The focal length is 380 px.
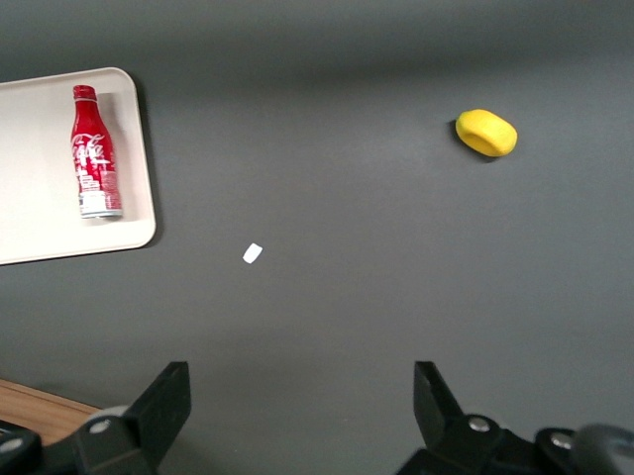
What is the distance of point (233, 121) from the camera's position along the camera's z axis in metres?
0.562

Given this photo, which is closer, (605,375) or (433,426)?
(433,426)

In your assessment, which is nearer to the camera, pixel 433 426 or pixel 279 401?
pixel 433 426

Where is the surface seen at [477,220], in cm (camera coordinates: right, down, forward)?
(22.8, -2.6, 55.5)

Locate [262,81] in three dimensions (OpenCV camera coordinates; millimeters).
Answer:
(-87, -230, 558)

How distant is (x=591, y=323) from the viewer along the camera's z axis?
1.832 ft

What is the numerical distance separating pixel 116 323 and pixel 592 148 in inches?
29.58

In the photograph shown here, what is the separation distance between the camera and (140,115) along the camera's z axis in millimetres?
566

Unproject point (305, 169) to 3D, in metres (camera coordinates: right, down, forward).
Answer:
(-0.023, -0.100, 0.560)

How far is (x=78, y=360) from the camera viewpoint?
58.2cm

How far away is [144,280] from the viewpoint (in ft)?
1.885

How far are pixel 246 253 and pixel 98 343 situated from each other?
0.269m

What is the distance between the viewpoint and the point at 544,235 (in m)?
0.553

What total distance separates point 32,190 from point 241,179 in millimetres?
322

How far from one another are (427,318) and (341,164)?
26.0 centimetres

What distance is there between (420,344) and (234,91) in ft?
1.530

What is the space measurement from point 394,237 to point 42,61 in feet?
1.942

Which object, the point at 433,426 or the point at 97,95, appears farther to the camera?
the point at 97,95

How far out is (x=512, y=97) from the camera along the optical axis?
0.546 metres

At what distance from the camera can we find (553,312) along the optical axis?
559mm

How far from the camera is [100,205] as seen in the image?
0.533 metres
